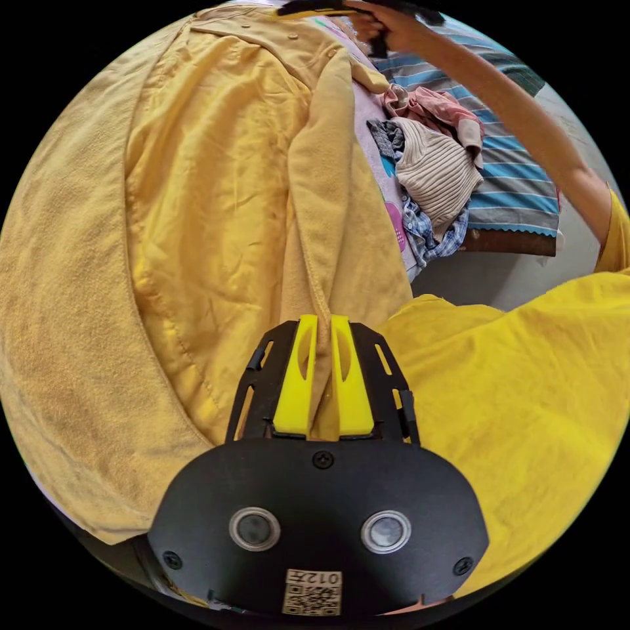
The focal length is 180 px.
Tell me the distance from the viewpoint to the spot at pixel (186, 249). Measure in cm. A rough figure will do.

About 11 cm.

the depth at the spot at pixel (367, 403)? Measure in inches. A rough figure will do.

About 3 in.

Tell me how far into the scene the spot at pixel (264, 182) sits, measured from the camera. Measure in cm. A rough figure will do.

About 14 cm.

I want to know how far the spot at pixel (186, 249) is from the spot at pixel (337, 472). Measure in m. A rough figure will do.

About 0.15 m.

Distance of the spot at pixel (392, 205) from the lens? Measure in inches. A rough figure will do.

About 13 in.

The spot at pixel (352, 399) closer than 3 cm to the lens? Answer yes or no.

No.

